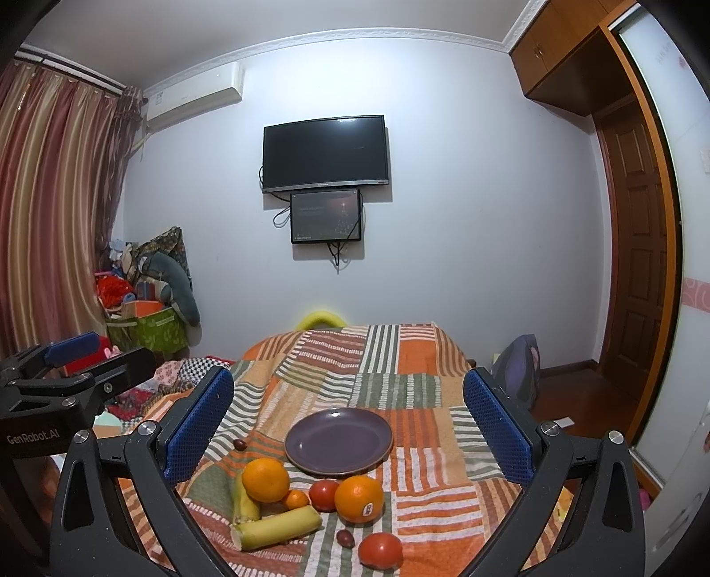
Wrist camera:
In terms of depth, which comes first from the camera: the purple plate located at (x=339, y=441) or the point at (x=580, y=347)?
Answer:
purple plate located at (x=339, y=441)
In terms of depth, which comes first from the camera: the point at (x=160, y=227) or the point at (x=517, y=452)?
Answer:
point at (x=517, y=452)
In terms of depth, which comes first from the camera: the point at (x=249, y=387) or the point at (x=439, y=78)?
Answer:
point at (x=249, y=387)
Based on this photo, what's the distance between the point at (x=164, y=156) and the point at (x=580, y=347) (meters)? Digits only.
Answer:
3.48
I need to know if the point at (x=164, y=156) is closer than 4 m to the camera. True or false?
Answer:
true
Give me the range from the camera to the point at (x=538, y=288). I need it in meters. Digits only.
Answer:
1.48
